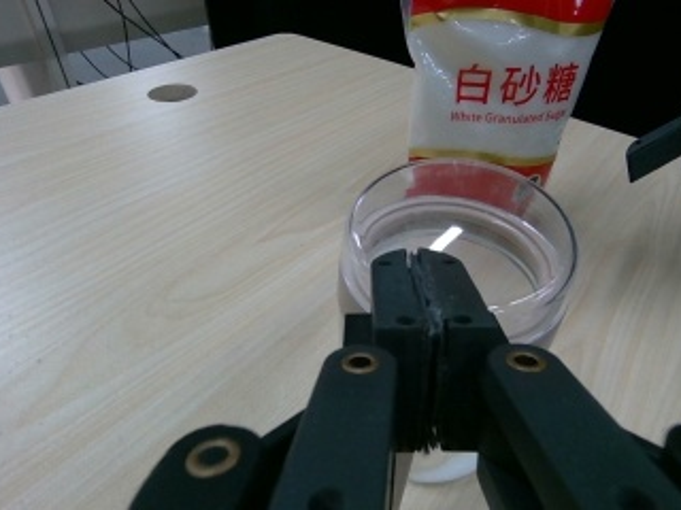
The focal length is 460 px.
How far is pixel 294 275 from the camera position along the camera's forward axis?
0.28 m

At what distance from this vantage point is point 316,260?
0.30m

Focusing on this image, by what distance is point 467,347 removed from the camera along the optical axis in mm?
78

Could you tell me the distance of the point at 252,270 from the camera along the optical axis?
0.29 meters

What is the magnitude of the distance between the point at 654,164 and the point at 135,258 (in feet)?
1.07

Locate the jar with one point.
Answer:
[458, 245]

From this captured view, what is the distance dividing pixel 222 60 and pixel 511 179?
0.52 metres

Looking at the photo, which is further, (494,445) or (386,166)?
(386,166)

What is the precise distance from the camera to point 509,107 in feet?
0.82

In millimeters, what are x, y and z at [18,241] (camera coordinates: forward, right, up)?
(302, -201, 9)

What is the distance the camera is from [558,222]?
158 mm

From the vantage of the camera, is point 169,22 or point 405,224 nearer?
point 405,224

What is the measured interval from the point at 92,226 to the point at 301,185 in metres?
0.15

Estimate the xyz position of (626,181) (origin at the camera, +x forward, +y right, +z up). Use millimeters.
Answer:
(383, 251, 64)

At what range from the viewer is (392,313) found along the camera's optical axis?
0.09 metres

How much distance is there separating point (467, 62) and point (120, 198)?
0.840 ft

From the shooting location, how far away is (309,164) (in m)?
0.39

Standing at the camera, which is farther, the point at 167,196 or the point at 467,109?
the point at 167,196
